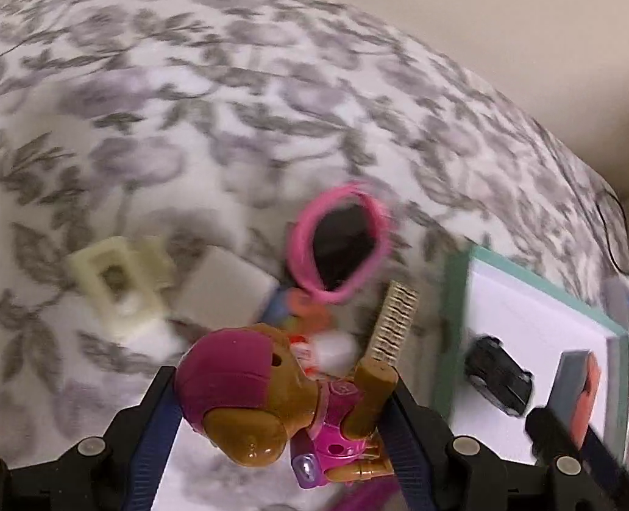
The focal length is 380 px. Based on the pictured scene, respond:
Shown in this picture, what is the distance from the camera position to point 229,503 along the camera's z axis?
0.17 metres

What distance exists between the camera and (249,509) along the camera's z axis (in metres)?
0.17

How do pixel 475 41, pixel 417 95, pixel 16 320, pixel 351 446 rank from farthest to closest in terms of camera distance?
pixel 475 41, pixel 417 95, pixel 16 320, pixel 351 446

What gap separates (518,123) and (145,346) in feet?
1.61

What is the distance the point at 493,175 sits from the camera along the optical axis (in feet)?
1.15

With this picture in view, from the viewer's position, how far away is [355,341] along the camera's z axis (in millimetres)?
236

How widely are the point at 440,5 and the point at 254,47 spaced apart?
0.867 feet

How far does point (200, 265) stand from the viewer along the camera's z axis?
7.64 inches

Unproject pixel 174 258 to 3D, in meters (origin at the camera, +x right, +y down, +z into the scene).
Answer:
(-0.084, 0.001, 0.214)

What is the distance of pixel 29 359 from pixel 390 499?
0.788 ft

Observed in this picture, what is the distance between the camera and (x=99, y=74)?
231mm

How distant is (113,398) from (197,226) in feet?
0.38

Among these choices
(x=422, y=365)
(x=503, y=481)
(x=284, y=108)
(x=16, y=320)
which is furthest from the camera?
(x=284, y=108)

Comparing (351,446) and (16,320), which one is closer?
(351,446)

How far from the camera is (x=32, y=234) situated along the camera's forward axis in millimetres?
185

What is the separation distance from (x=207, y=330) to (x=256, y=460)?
4.23 inches

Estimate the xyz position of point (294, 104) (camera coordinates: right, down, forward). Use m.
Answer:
(-0.014, -0.123, 0.287)

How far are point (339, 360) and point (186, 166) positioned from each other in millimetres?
160

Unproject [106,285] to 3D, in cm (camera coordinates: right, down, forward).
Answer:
(-10.7, 1.5, 17.2)

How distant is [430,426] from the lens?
82 millimetres

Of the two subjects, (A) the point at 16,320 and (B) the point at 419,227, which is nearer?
(A) the point at 16,320

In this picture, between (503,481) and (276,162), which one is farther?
(276,162)

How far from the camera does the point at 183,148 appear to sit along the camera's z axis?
0.799 ft
